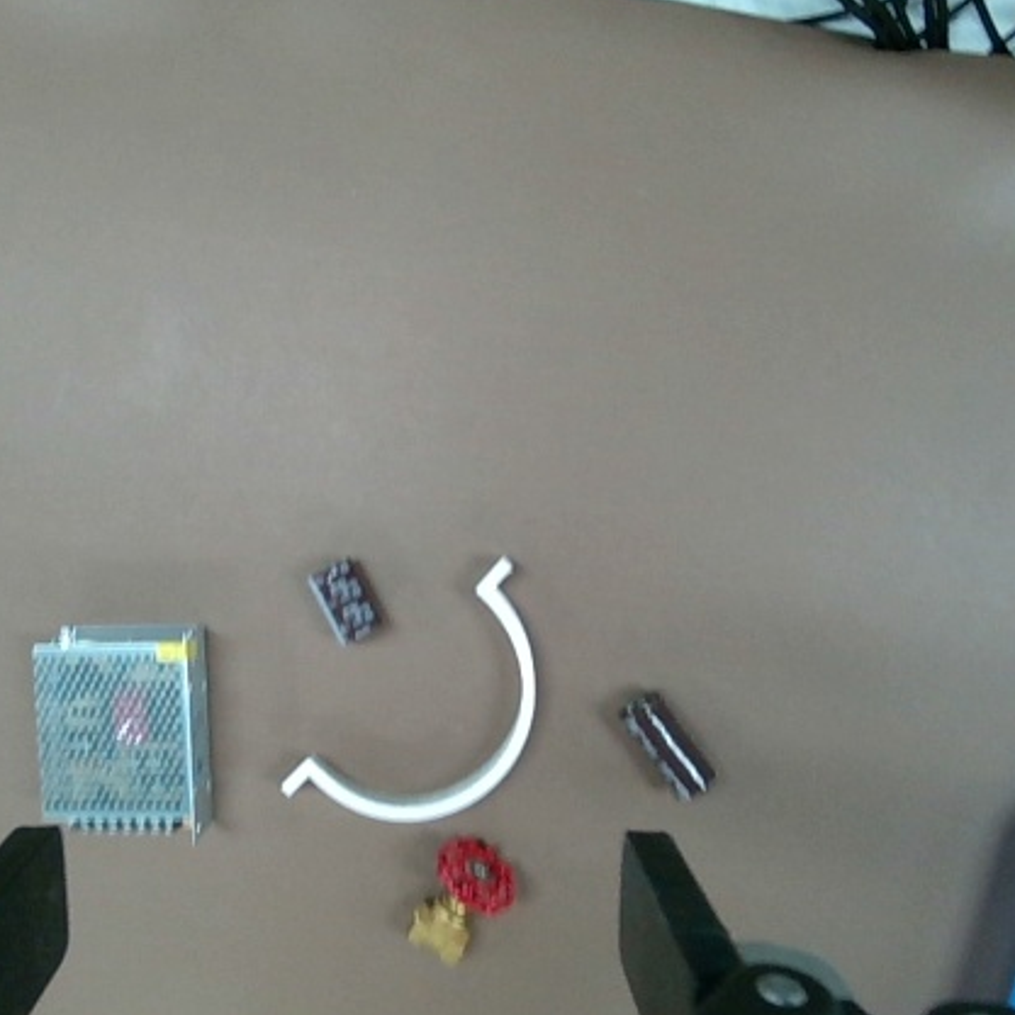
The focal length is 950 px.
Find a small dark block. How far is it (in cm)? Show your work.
Position in the image: (341, 590)
Opposite edges: (328, 565), (366, 636)
Size in the image = √((366 − 328)² + (636 − 565)²) = 81 px
Real size ≈ 4.9 cm
Distance from the camera = focal length × real size ÷ size in the image = 950 × 4.9 ÷ 81 = 57.5 cm
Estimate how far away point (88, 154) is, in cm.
60.8
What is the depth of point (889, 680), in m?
0.57
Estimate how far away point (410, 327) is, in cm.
59.0
